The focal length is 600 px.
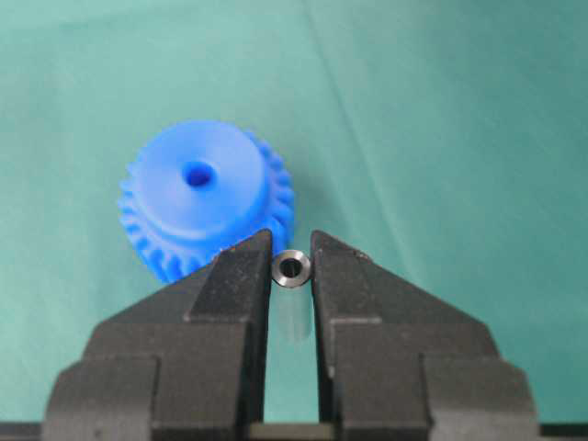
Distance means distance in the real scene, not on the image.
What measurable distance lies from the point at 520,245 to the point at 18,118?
27.5 centimetres

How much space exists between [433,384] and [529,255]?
22.8 cm

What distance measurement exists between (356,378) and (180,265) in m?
0.184

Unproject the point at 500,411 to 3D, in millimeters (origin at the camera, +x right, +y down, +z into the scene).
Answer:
(27, 24, 78)

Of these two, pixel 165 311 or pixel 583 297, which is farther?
pixel 583 297

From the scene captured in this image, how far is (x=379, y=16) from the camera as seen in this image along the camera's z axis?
14.29 inches

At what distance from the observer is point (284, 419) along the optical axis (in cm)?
25.3

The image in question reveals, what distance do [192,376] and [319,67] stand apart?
0.290 m

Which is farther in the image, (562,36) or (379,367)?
(562,36)

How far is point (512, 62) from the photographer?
0.343 meters

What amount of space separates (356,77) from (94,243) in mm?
170

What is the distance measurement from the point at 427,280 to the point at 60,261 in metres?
0.177

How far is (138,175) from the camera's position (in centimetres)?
26.1

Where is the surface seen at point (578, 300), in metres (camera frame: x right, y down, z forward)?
(0.132, 0.033, 0.274)

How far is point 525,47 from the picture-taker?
0.348 meters

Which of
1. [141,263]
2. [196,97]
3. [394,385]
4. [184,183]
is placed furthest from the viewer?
[196,97]

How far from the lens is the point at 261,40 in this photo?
35.6cm

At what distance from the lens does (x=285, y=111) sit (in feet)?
1.083

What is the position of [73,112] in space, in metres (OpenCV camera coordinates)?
(-0.121, -0.065, 0.333)

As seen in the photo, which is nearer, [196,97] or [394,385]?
[394,385]

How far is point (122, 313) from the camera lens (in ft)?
0.319

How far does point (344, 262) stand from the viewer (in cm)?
12.6

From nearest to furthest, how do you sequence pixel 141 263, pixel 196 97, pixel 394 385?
pixel 394 385
pixel 141 263
pixel 196 97
